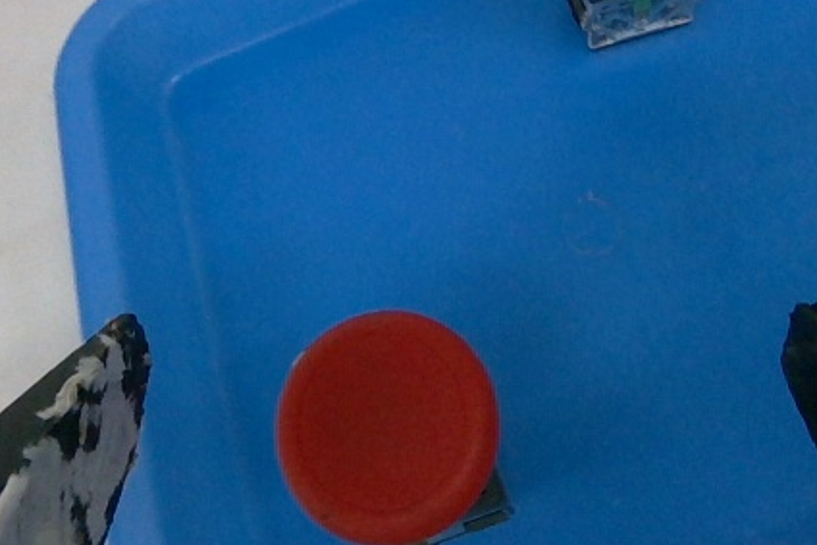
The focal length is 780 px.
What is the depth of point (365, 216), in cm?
22.9
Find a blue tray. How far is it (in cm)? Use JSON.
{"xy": [345, 110], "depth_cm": 24.7}
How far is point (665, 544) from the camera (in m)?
0.17
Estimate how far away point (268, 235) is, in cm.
23.3
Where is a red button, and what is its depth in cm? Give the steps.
Pixel: (390, 413)
Opposite edges: (278, 428), (498, 428)
Apparent size = 498 − 278 = 220 px
True size ≈ 3.7 cm
Distance = focal length × true size ÷ apparent size = 780 × 3.7 ÷ 220 = 13.1 cm
